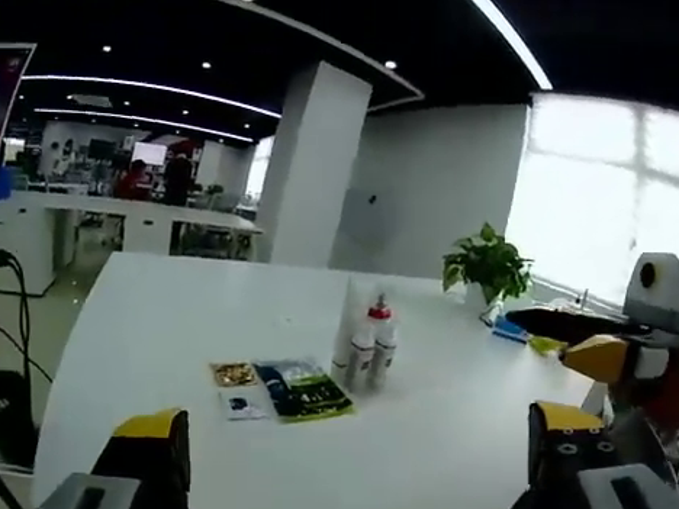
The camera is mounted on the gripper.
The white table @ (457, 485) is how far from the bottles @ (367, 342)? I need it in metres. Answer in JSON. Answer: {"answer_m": 0.25}
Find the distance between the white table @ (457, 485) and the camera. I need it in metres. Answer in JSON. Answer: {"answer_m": 0.27}
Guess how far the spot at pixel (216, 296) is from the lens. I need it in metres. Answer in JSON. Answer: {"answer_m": 0.73}
